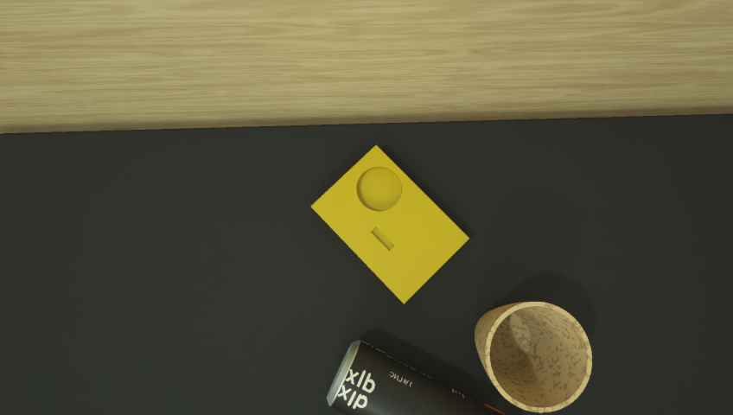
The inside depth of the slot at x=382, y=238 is 0.003 meters.
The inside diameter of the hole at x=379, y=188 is 0.039 meters.
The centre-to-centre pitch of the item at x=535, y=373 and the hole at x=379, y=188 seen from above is 0.163 meters.
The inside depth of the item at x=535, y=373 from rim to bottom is 0.069 meters.
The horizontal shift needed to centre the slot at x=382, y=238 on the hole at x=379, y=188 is 0.043 meters.
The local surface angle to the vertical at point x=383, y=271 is 90 deg.
